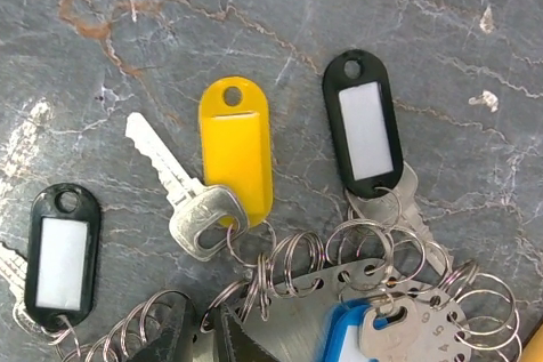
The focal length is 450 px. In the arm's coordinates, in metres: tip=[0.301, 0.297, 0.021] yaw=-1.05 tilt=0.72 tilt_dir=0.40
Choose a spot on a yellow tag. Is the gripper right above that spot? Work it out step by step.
Yellow tag: at (232, 110)
Going straight down, the gripper lands at: (203, 310)
Gap right in the picture ≈ 0.010 m
Gap up in the picture ≈ 0.065 m
Picture right, in the arm's axes = (cos(yaw), sin(yaw)) = (cos(-1.05), sin(-1.05)) = (0.498, -0.867)
Picture up, in the arm's axes = (-sin(yaw), cos(yaw)) = (0.867, 0.498)
Move = gap right × picture right + gap up × picture up = 0.010 × (0.498, -0.867) + 0.065 × (0.867, 0.498) = (0.061, 0.024) m
Goal = tip + move = (0.301, 0.297) + (0.061, 0.024) = (0.362, 0.321) m
Length of the move = √(0.061² + 0.024²) = 0.066 m
Lined up (within 0.02 m)? 0.066 ≥ 0.02, so no
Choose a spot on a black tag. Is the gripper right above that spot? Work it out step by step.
Black tag: at (65, 201)
Going straight down, the gripper lands at: (203, 310)
Gap right in the picture ≈ -0.044 m
Gap up in the picture ≈ 0.037 m
Picture right, in the arm's axes = (cos(yaw), sin(yaw)) = (cos(-1.05), sin(-1.05)) = (0.498, -0.867)
Picture up, in the arm's axes = (-sin(yaw), cos(yaw)) = (0.867, 0.498)
Move = gap right × picture right + gap up × picture up = -0.044 × (0.498, -0.867) + 0.037 × (0.867, 0.498) = (0.010, 0.057) m
Goal = tip + move = (0.301, 0.297) + (0.010, 0.057) = (0.311, 0.354) m
Length of the move = √(0.010² + 0.057²) = 0.058 m
Lined up (within 0.02 m)? 0.058 ≥ 0.02, so no
